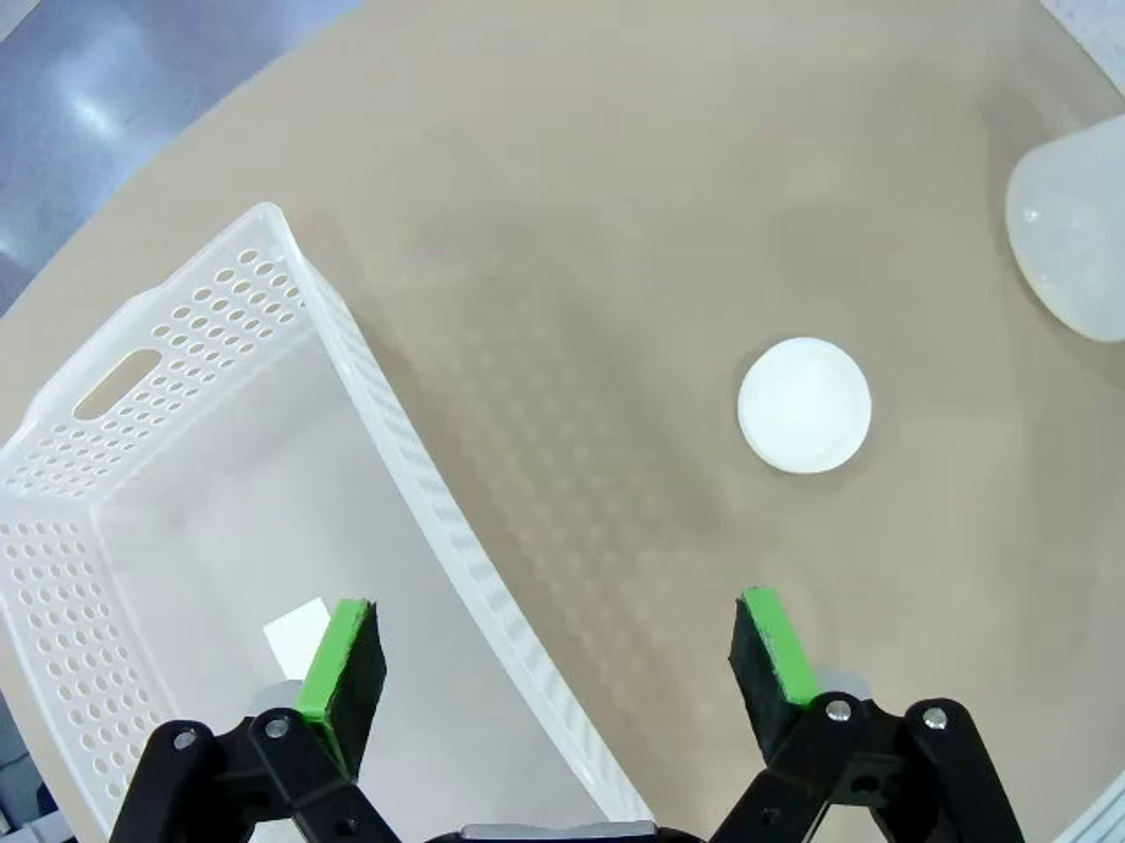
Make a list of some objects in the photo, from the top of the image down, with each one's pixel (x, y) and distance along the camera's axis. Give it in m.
white plastic cup: [1066, 197], 0.234 m
white round lid: [805, 408], 0.237 m
white plastic basket: [229, 452], 0.268 m
white paper piece: [294, 638], 0.255 m

